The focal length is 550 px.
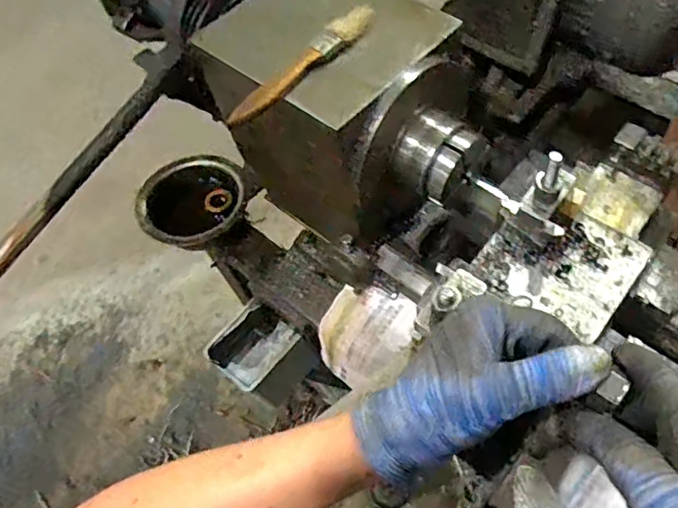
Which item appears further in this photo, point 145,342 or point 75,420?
point 145,342

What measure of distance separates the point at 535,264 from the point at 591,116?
572mm

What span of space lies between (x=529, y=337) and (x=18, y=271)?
164.0 centimetres

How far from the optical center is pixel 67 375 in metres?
1.531

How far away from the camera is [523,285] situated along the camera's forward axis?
419mm

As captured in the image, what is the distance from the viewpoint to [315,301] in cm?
69.9

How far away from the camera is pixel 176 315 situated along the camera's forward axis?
1605 millimetres

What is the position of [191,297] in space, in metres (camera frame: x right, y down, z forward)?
(-0.396, 0.121, 1.607)

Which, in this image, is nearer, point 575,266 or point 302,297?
point 575,266

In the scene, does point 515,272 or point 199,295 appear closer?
point 515,272

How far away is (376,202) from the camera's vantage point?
53.1 centimetres

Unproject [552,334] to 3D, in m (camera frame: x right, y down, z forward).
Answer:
(0.109, 0.041, 0.268)

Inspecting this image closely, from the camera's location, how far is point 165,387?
1.436m

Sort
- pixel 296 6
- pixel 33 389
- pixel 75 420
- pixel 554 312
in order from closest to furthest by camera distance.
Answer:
pixel 554 312 < pixel 296 6 < pixel 75 420 < pixel 33 389

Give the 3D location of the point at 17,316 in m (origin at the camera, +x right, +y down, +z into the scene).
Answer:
(-0.806, 0.160, 1.553)

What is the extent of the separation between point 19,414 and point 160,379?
375 mm

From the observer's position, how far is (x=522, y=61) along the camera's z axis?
60.1 cm

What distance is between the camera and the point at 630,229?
1.542 ft

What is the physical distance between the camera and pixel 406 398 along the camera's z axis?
0.268 metres

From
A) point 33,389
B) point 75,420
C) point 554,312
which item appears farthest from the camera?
point 33,389

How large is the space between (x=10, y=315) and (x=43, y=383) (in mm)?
193

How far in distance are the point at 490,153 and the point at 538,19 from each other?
0.683 ft

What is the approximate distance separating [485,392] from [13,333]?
5.213 feet
